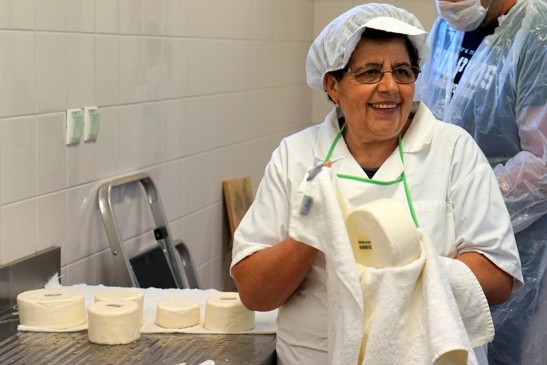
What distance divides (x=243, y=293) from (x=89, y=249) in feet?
3.22

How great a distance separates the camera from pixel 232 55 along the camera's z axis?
358 cm

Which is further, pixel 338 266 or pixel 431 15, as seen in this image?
pixel 431 15

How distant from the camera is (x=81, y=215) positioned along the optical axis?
2514 mm

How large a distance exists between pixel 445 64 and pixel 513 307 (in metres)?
0.86

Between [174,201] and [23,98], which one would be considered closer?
[23,98]

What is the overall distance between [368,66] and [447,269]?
1.57 feet

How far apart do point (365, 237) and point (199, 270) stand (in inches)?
79.1

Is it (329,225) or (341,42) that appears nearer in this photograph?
(329,225)

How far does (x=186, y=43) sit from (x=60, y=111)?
0.89m

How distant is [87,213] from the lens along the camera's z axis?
2.54m

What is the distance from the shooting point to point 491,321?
159 cm

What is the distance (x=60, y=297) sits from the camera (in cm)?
199

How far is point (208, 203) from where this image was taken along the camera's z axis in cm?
345

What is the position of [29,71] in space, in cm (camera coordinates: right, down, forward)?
(-67, -30, 222)

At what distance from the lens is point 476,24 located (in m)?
2.67

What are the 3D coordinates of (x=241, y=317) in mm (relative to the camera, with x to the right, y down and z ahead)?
(-78, 331, 1989)

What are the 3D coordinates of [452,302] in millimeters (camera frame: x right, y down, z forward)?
(315, 211, 1427)

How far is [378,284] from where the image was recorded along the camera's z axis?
4.67 feet

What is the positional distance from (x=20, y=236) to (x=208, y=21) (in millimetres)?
1425

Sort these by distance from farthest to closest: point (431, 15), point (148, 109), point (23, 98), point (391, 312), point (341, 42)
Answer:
point (431, 15) → point (148, 109) → point (23, 98) → point (341, 42) → point (391, 312)

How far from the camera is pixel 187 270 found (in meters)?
3.12

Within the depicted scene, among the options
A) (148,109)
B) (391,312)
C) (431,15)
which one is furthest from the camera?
(431,15)
